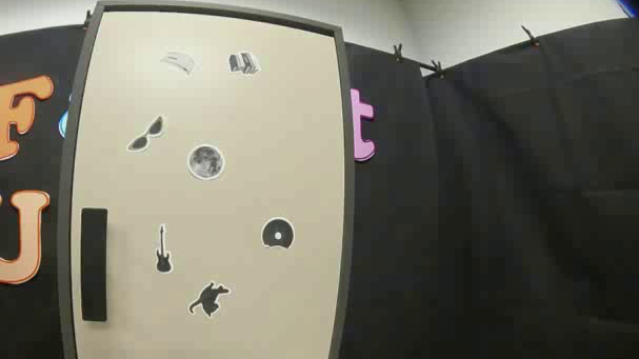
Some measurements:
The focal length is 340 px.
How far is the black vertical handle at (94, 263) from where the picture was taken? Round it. 30cm
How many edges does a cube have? A cube has twelve edges.
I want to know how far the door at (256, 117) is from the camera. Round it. 43cm
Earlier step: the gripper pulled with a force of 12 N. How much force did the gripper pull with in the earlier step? The gripper pulled with a force of 12 N.
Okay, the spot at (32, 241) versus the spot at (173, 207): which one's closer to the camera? the spot at (173, 207)
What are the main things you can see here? Beige door, stickers or magnets, black handle, colourful letters, black fabric
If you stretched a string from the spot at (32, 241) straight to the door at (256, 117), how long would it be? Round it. 76cm
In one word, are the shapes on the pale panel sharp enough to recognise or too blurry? Recognisable
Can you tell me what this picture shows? A beige door panel with a dark frame and handle is decorated with grey and black cutouts, with black fabric and colourful letters behind it.
